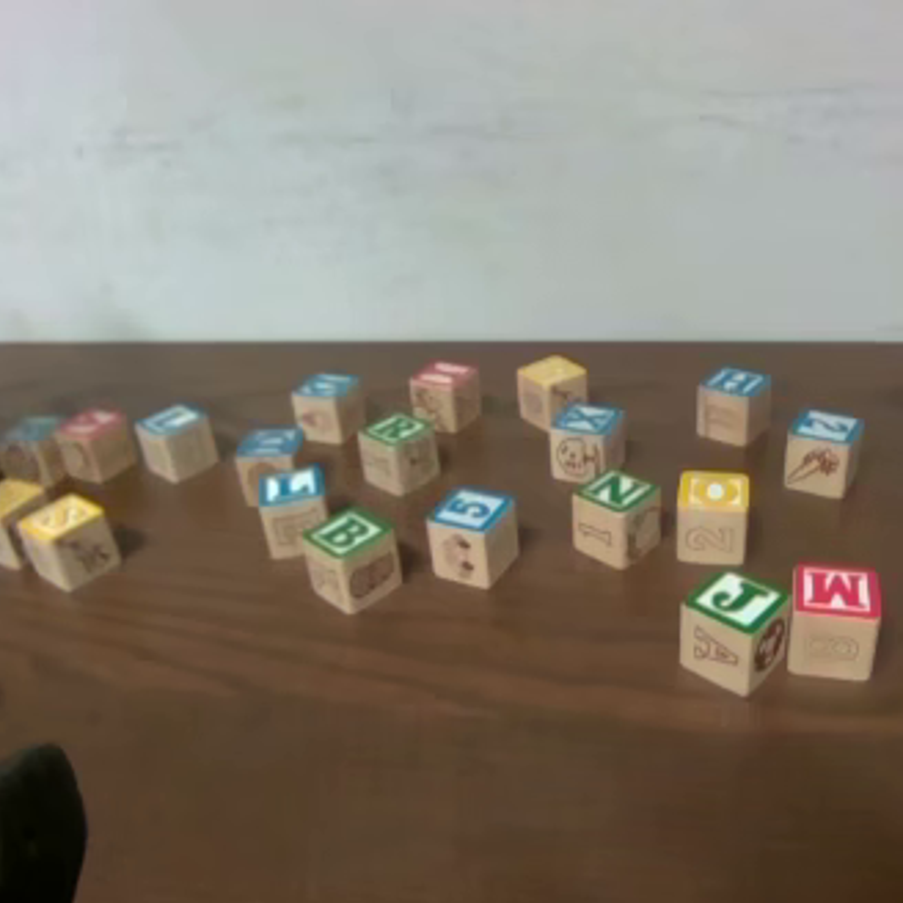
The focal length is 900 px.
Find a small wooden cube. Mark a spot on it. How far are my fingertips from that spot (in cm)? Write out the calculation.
Where the fingertips would meet: pixel (512, 819), depth ≈ 9.5 cm
Small wooden cube: pixel (733, 609), depth ≈ 32.4 cm
Forward = object depth − fingertip depth = 32.4 − 9.5 = 22.9 cm
Right of the fingertips ≈ 8.0 cm
Down from the fingertips ≈ 0.8 cm
Total distance = √(forward² + right² + down²) = √(22.9² + 8.0² + 0.8²) = 24.3 cm
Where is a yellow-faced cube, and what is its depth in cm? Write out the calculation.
Location: (717, 491)
Opposite edges: (678, 517), (747, 517)
Size in pixels = 747 − 678 = 69 px
True size ≈ 2.9 cm
Depth = focal length × true size ÷ size in pixels = 900 × 2.9 ÷ 69 = 37.8 cm
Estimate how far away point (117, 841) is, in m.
0.296
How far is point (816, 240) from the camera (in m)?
0.565
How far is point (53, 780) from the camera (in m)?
0.088
